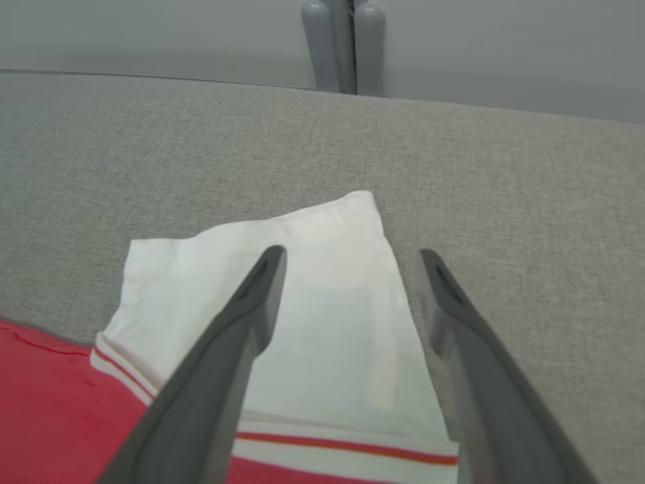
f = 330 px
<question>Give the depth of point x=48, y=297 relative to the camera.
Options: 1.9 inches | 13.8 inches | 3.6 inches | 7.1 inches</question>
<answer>7.1 inches</answer>
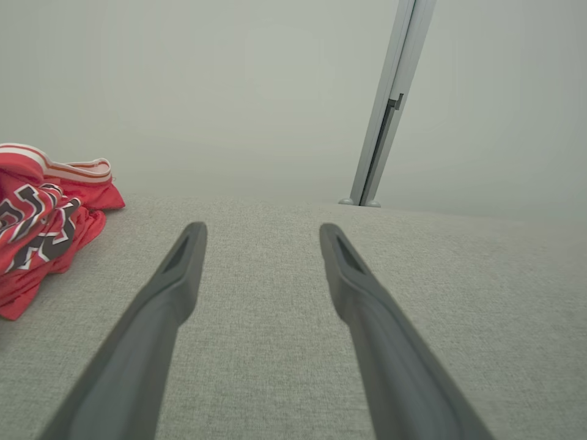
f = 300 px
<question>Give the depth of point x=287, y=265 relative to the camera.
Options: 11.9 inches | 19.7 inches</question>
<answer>11.9 inches</answer>
